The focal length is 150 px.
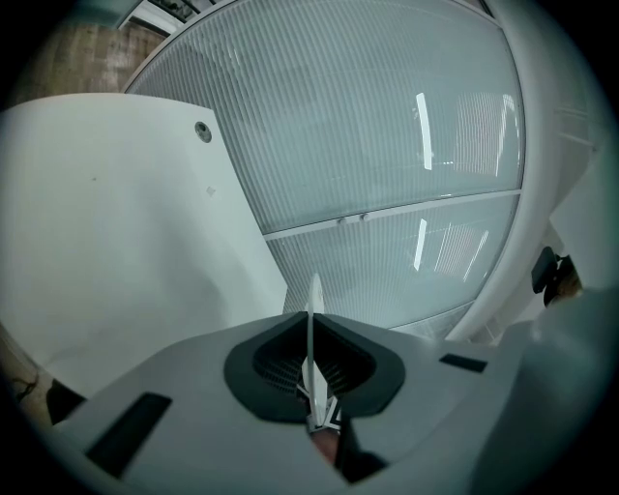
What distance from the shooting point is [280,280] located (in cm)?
66.3

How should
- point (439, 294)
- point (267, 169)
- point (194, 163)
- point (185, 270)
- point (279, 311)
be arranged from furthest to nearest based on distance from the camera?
point (439, 294) > point (279, 311) > point (267, 169) > point (194, 163) > point (185, 270)

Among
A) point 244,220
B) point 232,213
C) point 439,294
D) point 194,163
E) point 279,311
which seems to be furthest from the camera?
point 439,294

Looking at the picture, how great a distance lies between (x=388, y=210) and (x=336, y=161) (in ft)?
0.944

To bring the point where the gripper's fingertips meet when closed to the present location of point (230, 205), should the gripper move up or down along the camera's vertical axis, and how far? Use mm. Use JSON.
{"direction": "up", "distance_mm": 176}

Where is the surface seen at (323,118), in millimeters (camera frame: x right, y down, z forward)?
(46, -437, 401)

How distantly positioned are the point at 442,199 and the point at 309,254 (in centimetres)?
69.5

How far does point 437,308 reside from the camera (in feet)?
3.302

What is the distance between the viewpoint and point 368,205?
57.6 centimetres

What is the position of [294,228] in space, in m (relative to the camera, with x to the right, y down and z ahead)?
(-0.066, -0.076, 0.608)

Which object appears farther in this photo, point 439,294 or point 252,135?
point 439,294

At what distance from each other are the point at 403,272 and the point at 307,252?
584 millimetres

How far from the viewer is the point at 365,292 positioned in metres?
0.862

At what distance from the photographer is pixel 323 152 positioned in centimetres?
47.0

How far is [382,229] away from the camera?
0.629m

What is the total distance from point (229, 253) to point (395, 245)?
2.348 feet

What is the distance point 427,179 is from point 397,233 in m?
0.282

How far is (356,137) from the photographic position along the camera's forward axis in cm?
43.3

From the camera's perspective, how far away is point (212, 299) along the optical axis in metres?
0.277

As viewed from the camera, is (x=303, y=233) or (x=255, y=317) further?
(x=303, y=233)

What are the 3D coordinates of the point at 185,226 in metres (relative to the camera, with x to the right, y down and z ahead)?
(-0.250, -0.040, 0.239)

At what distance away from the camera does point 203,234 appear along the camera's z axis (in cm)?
28.5

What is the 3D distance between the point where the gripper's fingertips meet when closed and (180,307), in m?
0.261

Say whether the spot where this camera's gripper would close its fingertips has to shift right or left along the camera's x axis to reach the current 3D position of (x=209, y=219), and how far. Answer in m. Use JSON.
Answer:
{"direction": "left", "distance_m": 0.249}

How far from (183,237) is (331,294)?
81.0 cm

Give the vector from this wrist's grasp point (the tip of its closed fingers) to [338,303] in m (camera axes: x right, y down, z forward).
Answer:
(0.183, 0.322, 0.812)

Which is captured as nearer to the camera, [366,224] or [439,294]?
[366,224]
